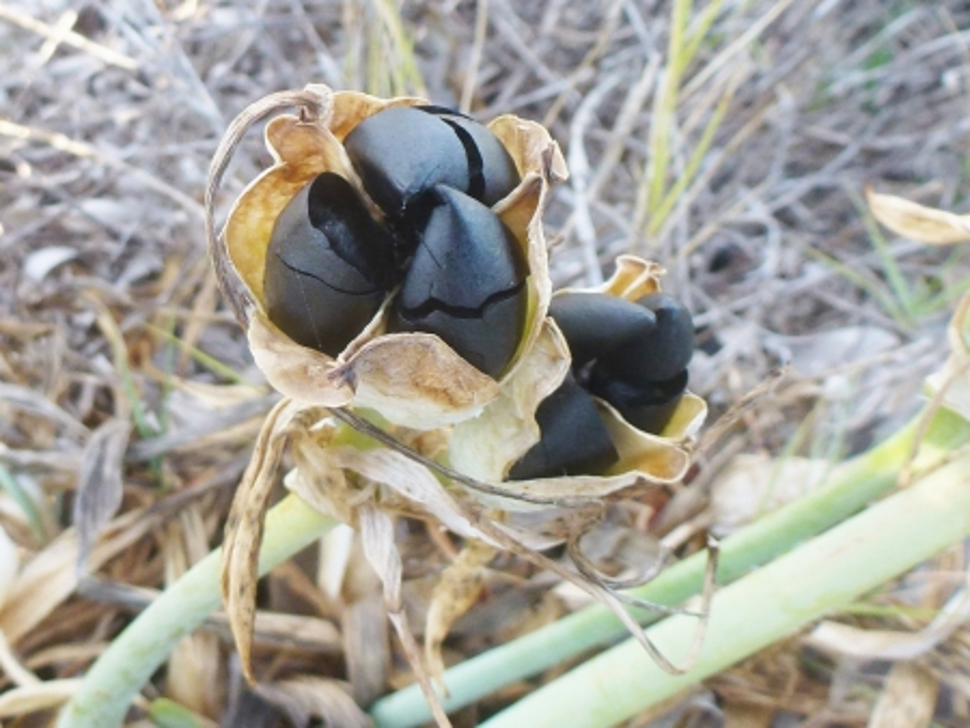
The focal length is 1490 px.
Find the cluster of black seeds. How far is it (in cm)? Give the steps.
Position in the image: (406, 244)
Endpoints: (266, 296), (518, 182)
Apparent size = √((518 - 266)² + (296 - 182)²) = 277 px
Real size ≈ 1.9 cm
Distance from the camera = focal length × real size / apparent size = 1490 × 1.9 / 277 = 10.2 cm
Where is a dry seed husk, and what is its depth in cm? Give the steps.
Position in the image: (376, 352)
Endpoints: (264, 102), (466, 416)
Apparent size = √((466 - 264)² + (416 - 102)²) = 373 px
Real size ≈ 2.6 cm
Distance from the camera = focal length × real size / apparent size = 1490 × 2.6 / 373 = 10.4 cm
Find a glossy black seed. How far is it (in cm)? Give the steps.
Position in the image: (466, 283)
Endpoints: (449, 188), (486, 373)
Apparent size = √((486 - 449)² + (373 - 188)²) = 189 px
Real size ≈ 1.3 cm
Distance from the camera = focal length × real size / apparent size = 1490 × 1.3 / 189 = 10.2 cm
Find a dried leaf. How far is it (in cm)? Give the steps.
Position in the image: (251, 530)
Endpoints: (246, 679), (279, 403)
Apparent size = √((279 - 246)² + (679 - 403)²) = 278 px
Real size ≈ 2.3 cm
Distance from the camera = focal length × real size / apparent size = 1490 × 2.3 / 278 = 12.3 cm
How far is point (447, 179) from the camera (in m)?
0.100
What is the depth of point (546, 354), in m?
0.106
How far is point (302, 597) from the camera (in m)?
0.173
